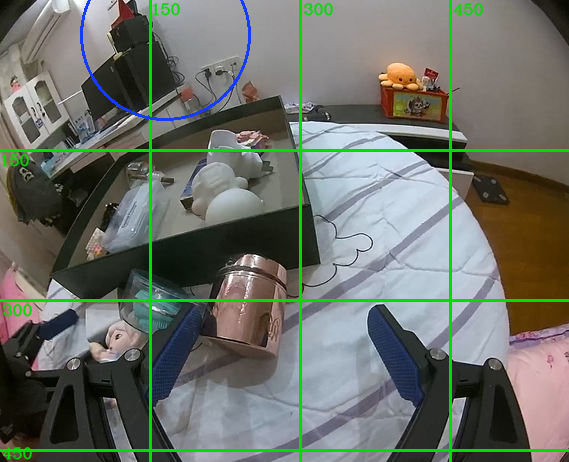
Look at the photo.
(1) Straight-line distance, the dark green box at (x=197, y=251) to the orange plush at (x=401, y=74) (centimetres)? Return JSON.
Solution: {"value_cm": 109}
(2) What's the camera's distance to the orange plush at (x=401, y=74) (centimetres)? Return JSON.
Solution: {"value_cm": 75}
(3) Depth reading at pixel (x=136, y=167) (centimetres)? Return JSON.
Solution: {"value_cm": 25}
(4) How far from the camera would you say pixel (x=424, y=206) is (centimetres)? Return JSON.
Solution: {"value_cm": 17}
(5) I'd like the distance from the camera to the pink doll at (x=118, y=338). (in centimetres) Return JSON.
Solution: {"value_cm": 11}
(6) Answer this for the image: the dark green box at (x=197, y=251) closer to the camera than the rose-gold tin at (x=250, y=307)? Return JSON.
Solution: {"value": false}
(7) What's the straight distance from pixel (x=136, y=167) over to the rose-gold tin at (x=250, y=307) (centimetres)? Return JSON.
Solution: {"value_cm": 26}
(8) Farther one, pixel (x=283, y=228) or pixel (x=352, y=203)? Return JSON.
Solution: {"value": "pixel (x=352, y=203)"}
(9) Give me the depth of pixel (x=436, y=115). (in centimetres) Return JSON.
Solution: {"value_cm": 83}
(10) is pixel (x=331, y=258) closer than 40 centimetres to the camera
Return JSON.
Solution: {"value": true}
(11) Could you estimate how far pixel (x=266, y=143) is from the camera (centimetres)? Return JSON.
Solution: {"value_cm": 29}
